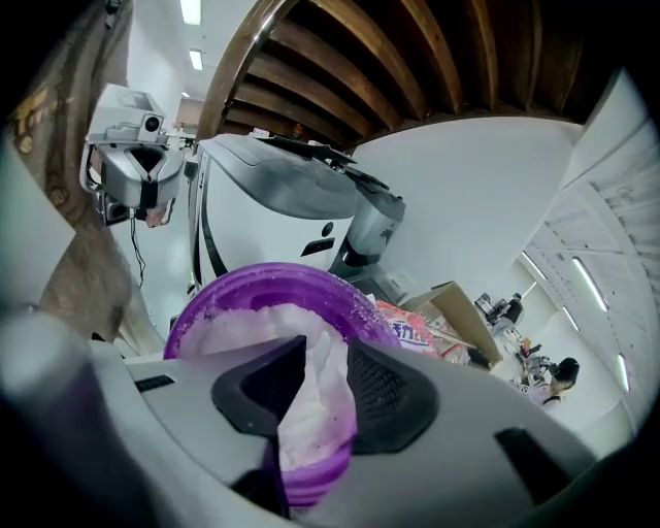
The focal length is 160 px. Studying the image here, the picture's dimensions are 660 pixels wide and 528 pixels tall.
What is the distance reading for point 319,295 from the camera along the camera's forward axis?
161 mm

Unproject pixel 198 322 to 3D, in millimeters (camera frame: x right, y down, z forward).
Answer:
(-111, 52, 103)

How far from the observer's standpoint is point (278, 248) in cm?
40.0

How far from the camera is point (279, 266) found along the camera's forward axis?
0.136m

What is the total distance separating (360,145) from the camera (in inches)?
54.13

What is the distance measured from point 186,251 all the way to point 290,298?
1.558m

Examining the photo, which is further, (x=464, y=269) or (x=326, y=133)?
(x=326, y=133)

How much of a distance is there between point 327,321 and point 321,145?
42.5cm

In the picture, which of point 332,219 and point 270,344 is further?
point 332,219

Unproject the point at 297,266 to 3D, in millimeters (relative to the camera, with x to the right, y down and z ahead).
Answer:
(-31, 5, 146)

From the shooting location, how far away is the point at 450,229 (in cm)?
98.3

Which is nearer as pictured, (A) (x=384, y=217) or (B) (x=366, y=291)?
(B) (x=366, y=291)

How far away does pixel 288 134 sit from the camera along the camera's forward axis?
1.222 metres

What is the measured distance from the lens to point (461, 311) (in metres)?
0.656

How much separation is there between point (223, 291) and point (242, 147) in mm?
409

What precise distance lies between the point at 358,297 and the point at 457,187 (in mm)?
1295

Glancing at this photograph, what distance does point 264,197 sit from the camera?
1.008 ft
